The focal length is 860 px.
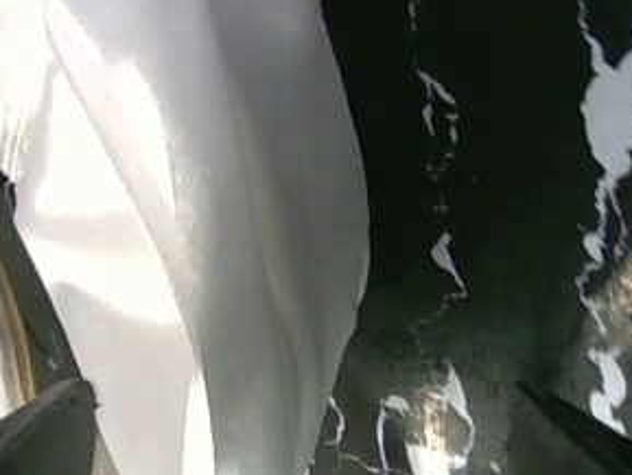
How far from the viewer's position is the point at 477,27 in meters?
0.15

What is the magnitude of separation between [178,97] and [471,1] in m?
0.07

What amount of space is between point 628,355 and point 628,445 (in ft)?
0.17

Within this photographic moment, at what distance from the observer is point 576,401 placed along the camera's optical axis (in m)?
0.17

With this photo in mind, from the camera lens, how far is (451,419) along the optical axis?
0.645 feet

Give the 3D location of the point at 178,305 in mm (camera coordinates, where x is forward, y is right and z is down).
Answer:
(124, -20, 10)

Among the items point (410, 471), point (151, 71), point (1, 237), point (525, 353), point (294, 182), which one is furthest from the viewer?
point (1, 237)

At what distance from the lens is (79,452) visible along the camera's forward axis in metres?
0.14

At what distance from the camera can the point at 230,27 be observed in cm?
11.8

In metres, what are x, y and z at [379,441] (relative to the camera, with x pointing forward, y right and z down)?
(0.219, 0.016, 0.053)

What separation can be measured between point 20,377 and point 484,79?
0.785 ft

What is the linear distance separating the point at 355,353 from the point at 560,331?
62 millimetres

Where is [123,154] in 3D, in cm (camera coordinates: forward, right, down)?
(11.5, -2.6, -1.1)

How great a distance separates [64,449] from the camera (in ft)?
0.41

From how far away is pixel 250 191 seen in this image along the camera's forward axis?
12.2 centimetres

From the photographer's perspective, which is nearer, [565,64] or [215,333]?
[215,333]

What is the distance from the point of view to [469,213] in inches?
6.73

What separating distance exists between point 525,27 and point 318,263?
0.05m

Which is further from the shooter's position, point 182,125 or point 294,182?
point 294,182

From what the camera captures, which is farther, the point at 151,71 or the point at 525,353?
the point at 525,353

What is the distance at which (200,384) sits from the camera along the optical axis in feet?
0.42

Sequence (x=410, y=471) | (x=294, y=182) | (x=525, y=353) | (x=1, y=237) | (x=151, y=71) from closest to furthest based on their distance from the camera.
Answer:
(x=151, y=71) < (x=294, y=182) < (x=525, y=353) < (x=410, y=471) < (x=1, y=237)

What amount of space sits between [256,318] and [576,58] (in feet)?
0.22
